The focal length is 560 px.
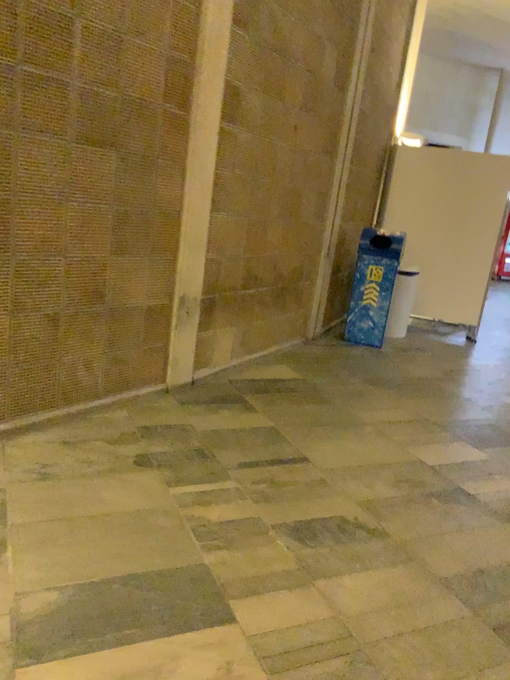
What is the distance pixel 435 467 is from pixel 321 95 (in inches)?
113

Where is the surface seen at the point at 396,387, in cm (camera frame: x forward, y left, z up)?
(404, -102, -40)

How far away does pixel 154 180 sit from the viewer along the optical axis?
2.92m

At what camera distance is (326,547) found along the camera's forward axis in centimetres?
205

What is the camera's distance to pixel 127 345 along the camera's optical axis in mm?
3066

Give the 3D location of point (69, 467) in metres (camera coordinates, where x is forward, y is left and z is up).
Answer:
(2.36, 0.78, -0.57)

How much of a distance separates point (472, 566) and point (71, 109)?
2.45 meters

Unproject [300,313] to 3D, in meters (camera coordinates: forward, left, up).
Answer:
(4.82, -0.39, 0.16)

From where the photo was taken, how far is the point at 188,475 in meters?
2.44

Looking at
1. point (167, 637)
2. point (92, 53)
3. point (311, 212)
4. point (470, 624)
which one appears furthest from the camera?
point (311, 212)

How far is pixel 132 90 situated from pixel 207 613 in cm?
227

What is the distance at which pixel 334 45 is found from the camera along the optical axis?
4.26 meters

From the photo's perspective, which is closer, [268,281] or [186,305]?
[186,305]

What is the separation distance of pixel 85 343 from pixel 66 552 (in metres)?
1.23

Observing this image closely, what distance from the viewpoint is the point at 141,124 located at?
9.06 feet

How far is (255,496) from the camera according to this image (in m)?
2.33

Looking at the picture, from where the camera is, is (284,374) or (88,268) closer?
(88,268)

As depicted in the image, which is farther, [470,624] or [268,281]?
[268,281]

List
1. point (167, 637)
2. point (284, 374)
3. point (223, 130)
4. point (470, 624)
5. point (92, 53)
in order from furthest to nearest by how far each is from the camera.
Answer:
1. point (284, 374)
2. point (223, 130)
3. point (92, 53)
4. point (470, 624)
5. point (167, 637)

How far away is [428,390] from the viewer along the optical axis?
13.4 feet

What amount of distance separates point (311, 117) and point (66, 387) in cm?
268

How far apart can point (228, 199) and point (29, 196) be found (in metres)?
1.38

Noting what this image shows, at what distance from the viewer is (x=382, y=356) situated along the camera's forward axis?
4926 mm
